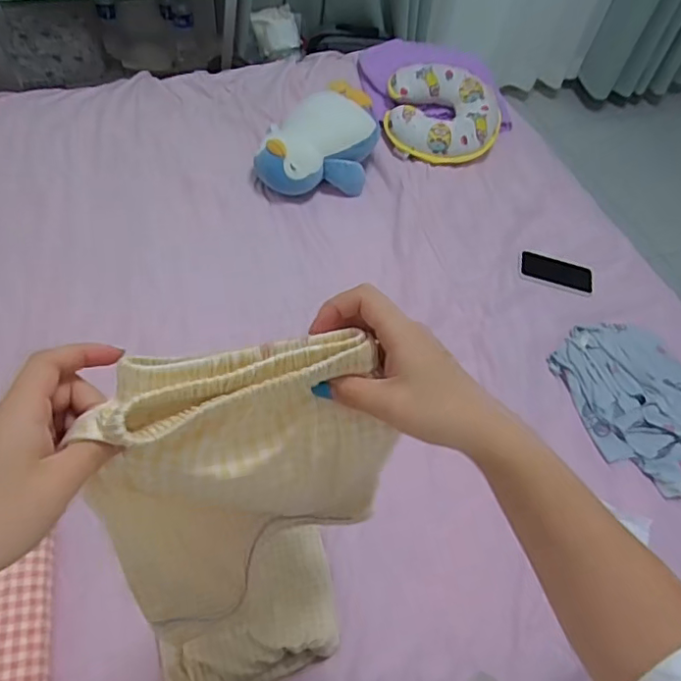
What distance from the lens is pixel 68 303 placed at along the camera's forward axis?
3.342 ft

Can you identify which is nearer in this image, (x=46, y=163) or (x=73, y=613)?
(x=73, y=613)

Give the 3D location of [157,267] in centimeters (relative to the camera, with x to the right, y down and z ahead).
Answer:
(-35.5, -14.2, 108.2)

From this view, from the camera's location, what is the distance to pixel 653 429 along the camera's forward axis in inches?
36.61

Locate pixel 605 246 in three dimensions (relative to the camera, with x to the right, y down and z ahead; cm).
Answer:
(55.9, -19.7, 117.6)

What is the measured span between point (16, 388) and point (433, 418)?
222 mm

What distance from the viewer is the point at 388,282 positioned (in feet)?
3.555

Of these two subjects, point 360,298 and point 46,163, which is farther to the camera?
point 46,163

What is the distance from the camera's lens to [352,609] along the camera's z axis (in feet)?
2.492

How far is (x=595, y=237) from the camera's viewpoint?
1195 millimetres

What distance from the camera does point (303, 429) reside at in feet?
1.171

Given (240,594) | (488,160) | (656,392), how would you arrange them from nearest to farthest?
(240,594) < (656,392) < (488,160)

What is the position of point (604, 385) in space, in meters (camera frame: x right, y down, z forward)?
(0.465, 0.078, 0.982)

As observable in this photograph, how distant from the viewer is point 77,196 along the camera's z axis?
117.4 cm

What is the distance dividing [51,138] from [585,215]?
3.992 feet

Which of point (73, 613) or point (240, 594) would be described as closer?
point (240, 594)

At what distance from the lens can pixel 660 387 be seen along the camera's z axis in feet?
3.196

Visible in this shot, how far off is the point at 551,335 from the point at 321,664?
2.274 feet

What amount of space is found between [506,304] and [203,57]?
1.368 metres

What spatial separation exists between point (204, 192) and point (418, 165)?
49.1 cm

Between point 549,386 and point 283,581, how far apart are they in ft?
1.862

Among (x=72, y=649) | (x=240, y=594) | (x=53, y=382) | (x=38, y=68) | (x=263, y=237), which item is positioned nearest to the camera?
(x=53, y=382)

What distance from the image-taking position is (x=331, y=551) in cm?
78.5
